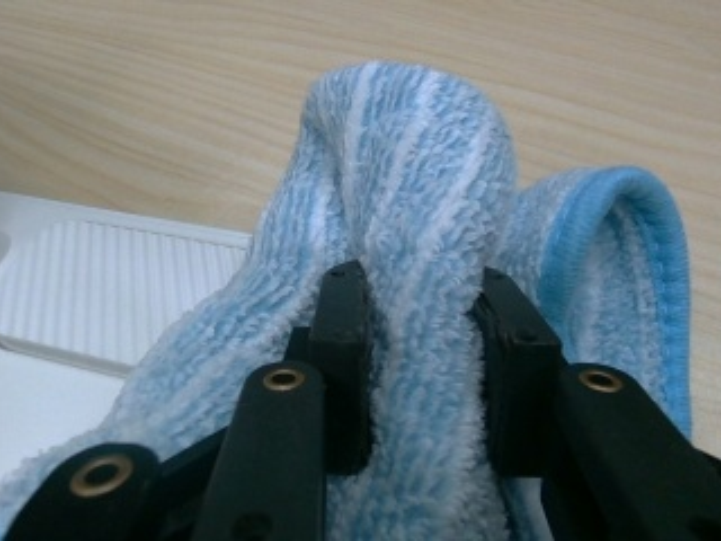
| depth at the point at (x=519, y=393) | 2.9 inches |
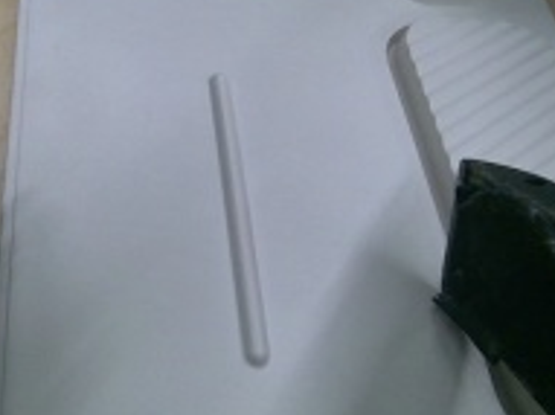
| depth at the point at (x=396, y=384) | 3.8 inches |
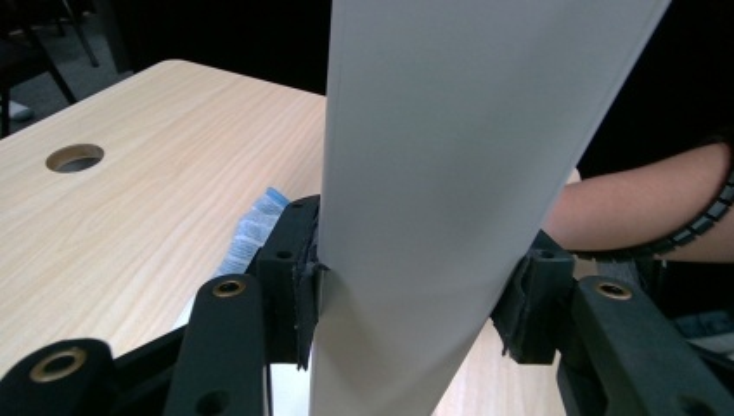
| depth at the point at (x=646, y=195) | 10.5 inches |
